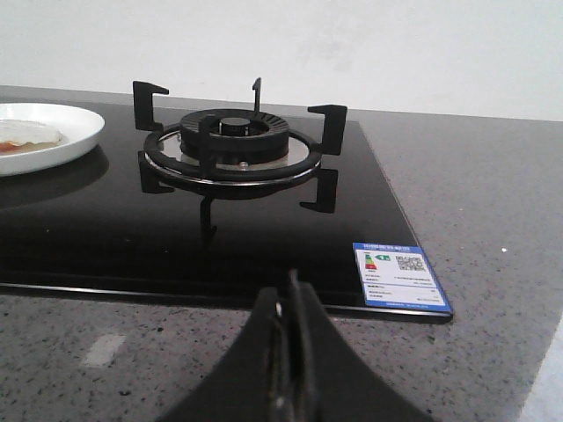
> What's the distance from my viewpoint to the spot at pixel (436, 226)?
The depth is 13.4 in.
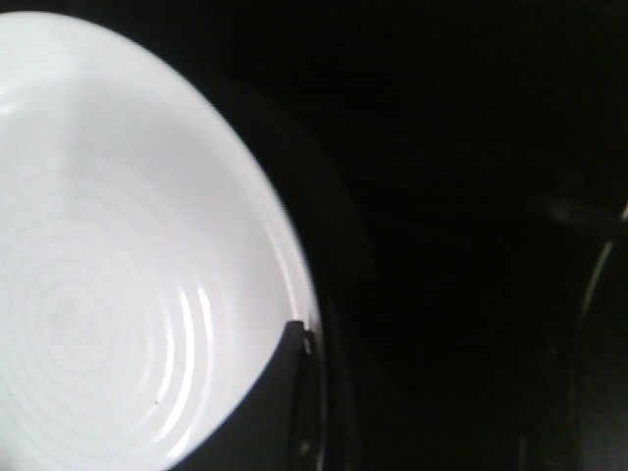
> What's the distance from my viewpoint to the spot at pixel (226, 28)?
The depth is 5.8 in.
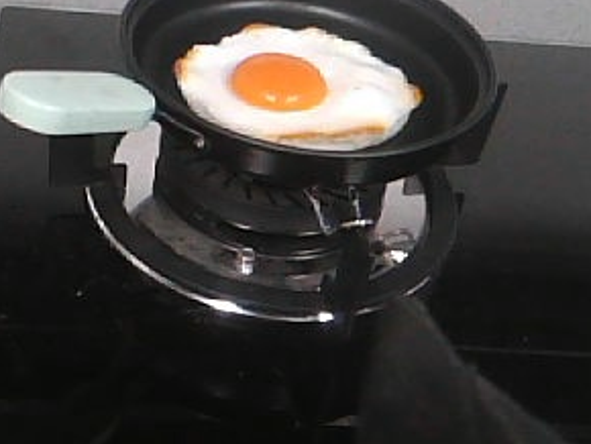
> What's the distance from my viewpoint to the spot at pixel (200, 33)?
The depth is 18.7 in.
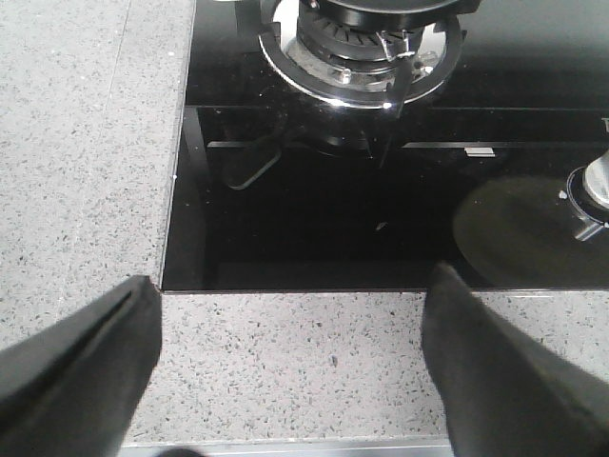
> What's the distance from my viewpoint to the spot at pixel (197, 284)?
The depth is 11.8 in.
